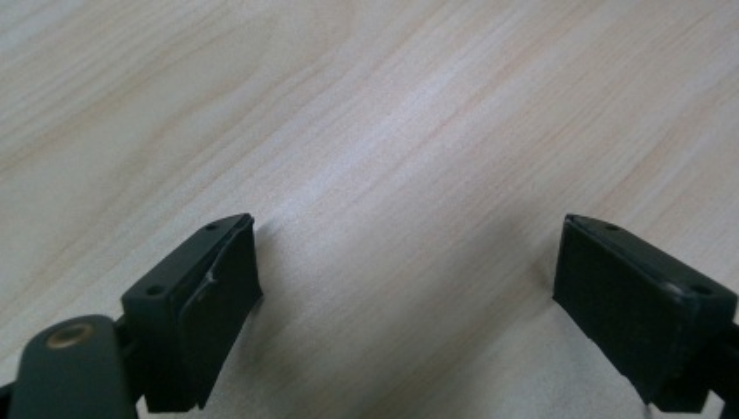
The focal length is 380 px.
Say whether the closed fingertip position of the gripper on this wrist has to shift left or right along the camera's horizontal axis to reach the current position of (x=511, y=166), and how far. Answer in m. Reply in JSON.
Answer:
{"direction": "right", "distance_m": 0.032}

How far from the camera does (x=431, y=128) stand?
0.11 m

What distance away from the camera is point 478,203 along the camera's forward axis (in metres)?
0.11

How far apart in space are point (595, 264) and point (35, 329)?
136 mm

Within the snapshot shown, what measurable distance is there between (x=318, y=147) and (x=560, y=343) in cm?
8.6

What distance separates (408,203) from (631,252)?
0.05 metres

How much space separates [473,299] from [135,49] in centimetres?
12.3

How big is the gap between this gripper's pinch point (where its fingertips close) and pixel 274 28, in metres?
0.07

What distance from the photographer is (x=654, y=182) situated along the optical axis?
0.11 m

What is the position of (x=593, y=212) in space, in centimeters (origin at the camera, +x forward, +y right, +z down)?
(10.9, 6.5, 0.1)

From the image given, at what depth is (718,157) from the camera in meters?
0.11

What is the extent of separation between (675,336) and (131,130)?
0.14 metres

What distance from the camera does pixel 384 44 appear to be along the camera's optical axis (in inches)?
4.60

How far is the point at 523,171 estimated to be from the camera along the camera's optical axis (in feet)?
0.36

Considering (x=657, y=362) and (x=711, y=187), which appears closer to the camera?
(x=657, y=362)

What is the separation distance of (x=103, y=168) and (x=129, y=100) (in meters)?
0.02

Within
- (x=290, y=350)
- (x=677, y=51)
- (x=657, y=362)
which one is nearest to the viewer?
(x=657, y=362)

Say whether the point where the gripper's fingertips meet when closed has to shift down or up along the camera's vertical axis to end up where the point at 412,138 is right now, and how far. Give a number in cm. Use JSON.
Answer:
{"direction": "up", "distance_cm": 2.8}

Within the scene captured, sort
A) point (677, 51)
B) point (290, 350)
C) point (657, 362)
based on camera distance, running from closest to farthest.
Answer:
1. point (657, 362)
2. point (290, 350)
3. point (677, 51)

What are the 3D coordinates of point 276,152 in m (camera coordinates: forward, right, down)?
(0.109, -0.027, -0.016)

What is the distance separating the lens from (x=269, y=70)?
11.3 cm

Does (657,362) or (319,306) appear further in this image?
(319,306)

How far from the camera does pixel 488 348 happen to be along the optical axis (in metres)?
0.10

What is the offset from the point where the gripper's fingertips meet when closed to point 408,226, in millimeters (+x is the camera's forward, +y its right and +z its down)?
(-7, 1, -3)

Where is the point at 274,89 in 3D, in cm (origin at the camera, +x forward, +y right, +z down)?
(11.2, -2.8, -3.6)

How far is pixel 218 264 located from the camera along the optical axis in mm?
71
